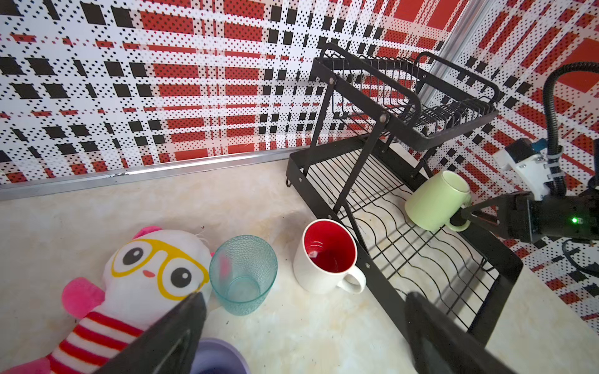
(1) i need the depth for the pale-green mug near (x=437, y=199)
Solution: Around 41.3 cm
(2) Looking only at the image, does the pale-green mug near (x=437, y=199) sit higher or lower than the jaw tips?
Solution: Higher
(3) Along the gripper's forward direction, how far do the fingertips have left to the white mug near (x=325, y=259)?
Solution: Around 21.3 cm
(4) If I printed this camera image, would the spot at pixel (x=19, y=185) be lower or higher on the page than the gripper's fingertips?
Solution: Higher
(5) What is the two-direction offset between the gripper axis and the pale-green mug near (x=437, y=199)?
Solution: 26.6 cm to the right and 12.2 cm down
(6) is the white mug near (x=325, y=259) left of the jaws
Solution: No
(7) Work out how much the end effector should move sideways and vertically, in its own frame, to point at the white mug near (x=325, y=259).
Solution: 4.0 cm to the right and 18.9 cm down
